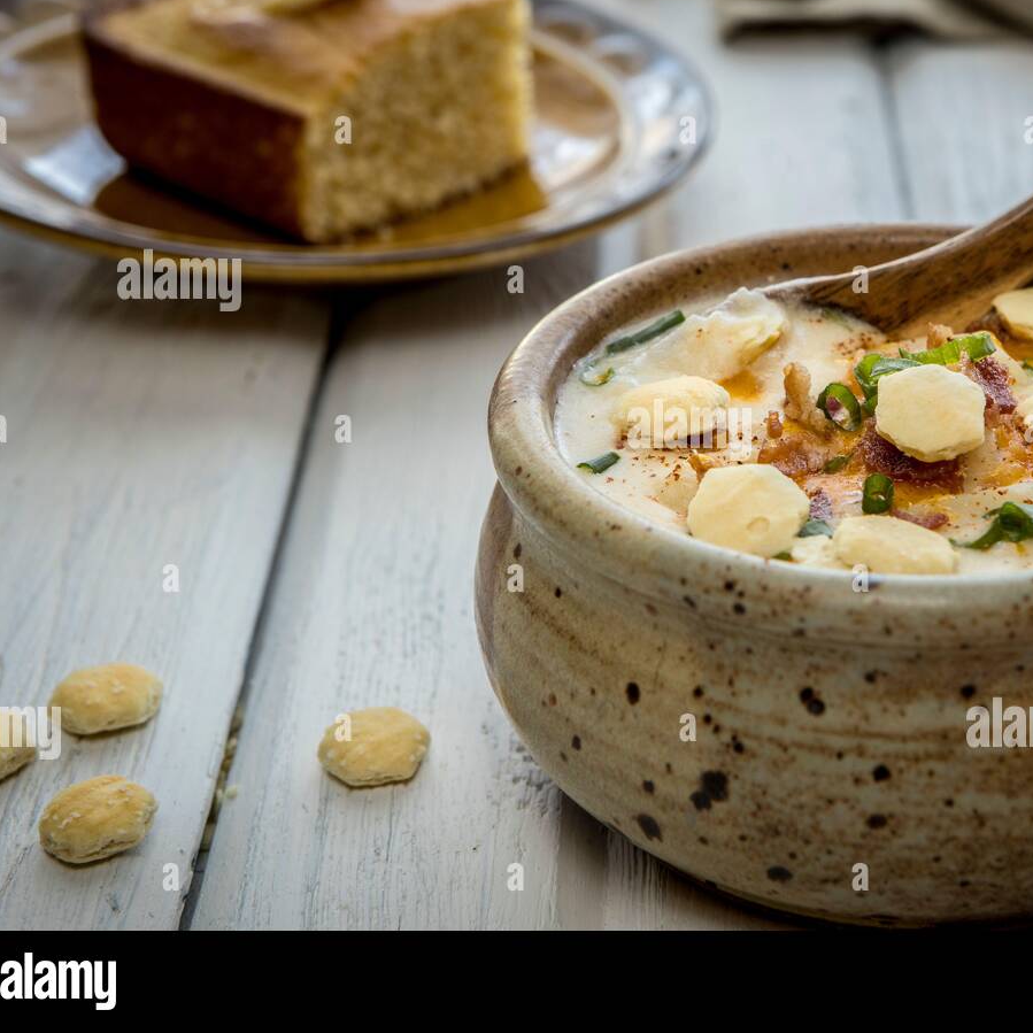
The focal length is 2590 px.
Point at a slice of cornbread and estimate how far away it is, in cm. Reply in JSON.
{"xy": [321, 86], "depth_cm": 54.9}
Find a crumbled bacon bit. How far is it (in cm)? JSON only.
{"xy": [908, 465], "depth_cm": 37.7}
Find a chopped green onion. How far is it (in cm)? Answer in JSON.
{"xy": [1014, 524], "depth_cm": 36.2}
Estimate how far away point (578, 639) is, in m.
0.363
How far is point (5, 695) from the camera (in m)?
0.420
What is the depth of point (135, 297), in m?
0.550
